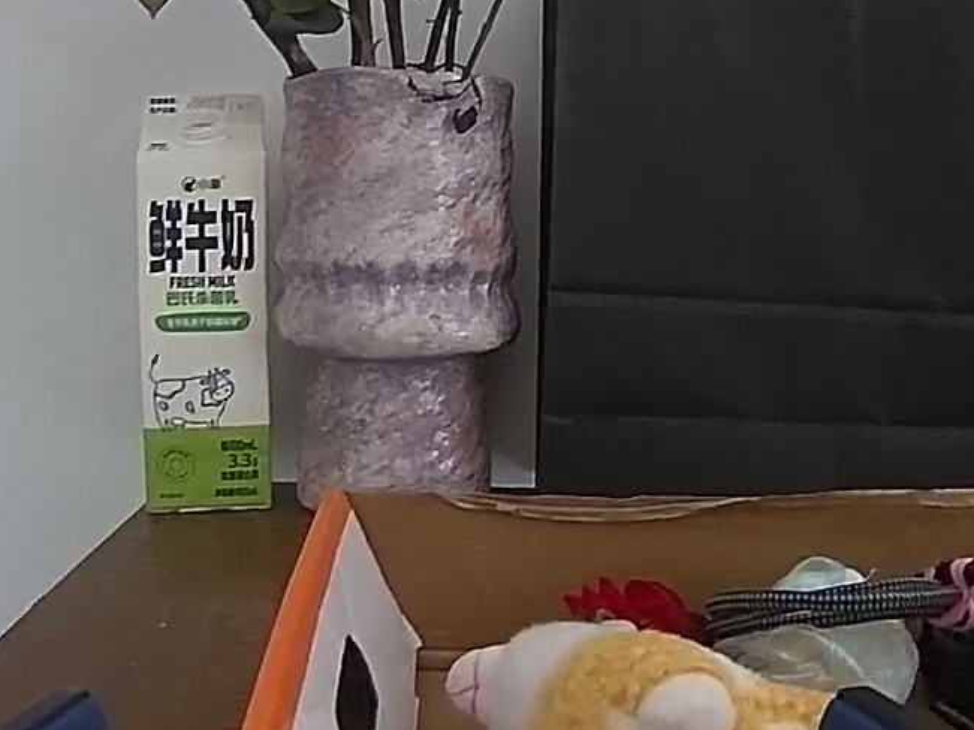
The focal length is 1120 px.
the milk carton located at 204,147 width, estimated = 7.0 centimeters.
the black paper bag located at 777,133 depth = 56.5 centimeters.
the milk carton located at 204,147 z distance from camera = 59.7 centimeters.
